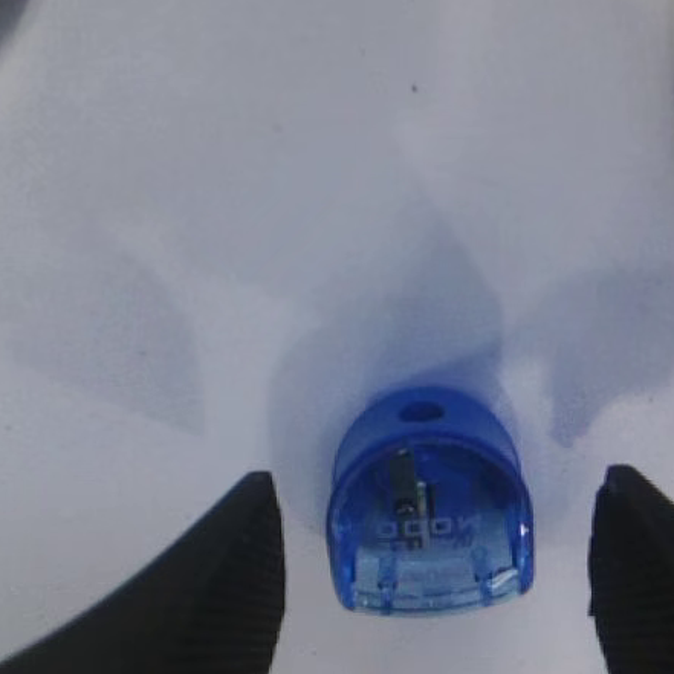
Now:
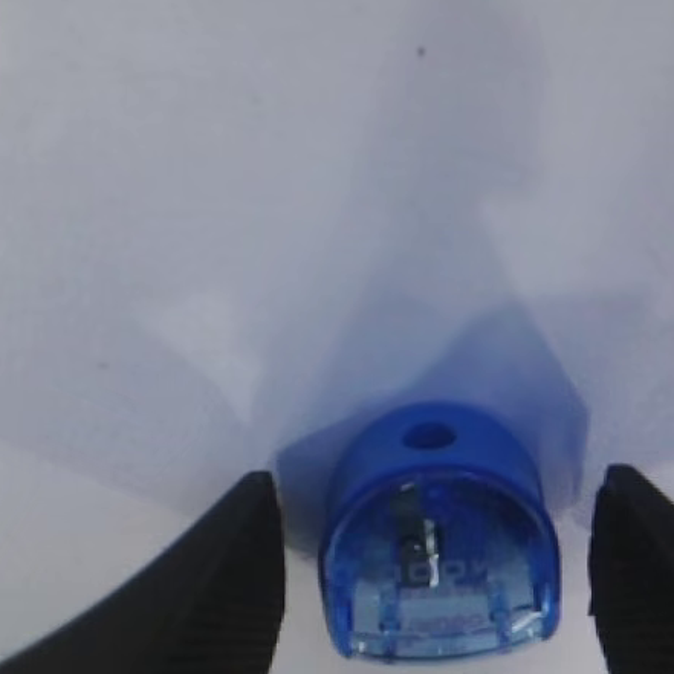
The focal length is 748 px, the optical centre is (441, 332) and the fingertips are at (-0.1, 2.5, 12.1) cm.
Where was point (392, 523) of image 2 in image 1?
[389, 485]
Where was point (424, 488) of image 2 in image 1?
[417, 453]
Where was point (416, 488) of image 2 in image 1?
[410, 452]
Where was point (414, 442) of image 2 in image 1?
[409, 416]
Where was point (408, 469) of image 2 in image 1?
[404, 437]
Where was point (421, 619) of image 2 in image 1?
[414, 572]
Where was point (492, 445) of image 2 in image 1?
[476, 419]
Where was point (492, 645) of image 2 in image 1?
[476, 599]
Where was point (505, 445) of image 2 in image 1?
[487, 420]
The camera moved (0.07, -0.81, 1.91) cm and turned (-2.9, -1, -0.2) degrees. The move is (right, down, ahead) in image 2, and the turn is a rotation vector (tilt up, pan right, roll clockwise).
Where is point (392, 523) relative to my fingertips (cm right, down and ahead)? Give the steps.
In image 1: (389, 485)
Lens distortion: small
With the camera's turn undone = (389, 485) rotated by (2.9, 1, 0.2) degrees = (402, 446)
Disparity in y = 446 - 523 = -77 px
Pixels from centre = 446 - 332 = 114 px
Depth = (focal length × move down - pixels from centre × move ahead) / disparity = (748 × (-0.81) - 114 × 1.91) / (-77) = (-605.88 - 217.74) / (-77) = -823.62 / (-77) = 10.7 cm
Right of the camera = (x - centre x) × depth / focal length = (392 - 441) × 10.7 / 748 = -0.7 cm
Down from the camera = (y - centre y) × depth / focal length = (523 - 332) × 10.7 / 748 = 2.7 cm
Offset = (right, down, depth) - fingertips = (-0.7, 2.7, 10.7) - (-0.1, 2.5, 12.1) = (-0.6, 0.2, -1.4) cm
Between the fingers? yes
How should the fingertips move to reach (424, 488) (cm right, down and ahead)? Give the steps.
In image 1: (417, 453)
Lens distortion: small
With the camera's turn undone = (417, 453) rotated by (2.9, 1, 0.2) degrees = (430, 414)
Disparity in y = 414 - 488 = -74 px
Pixels from centre = 414 - 332 = 82 px
Depth = (focal length × move down - pixels from centre × move ahead) / disparity = (748 × (-0.81) - 82 × 1.91) / (-74) = (-605.88 - 156.62) / (-74) = -762.5 / (-74) = 10.3 cm
Right of the camera = (x - centre x) × depth / focal length = (424 - 441) × 10.3 / 748 = -0.2 cm
Down from the camera = (y - centre y) × depth / focal length = (488 - 332) × 10.3 / 748 = 2.1 cm
Offset = (right, down, depth) - fingertips = (-0.2, 2.1, 10.3) - (-0.1, 2.5, 12.1) = (-0.1, -0.4, -1.8) cm
Between the fingers? maybe
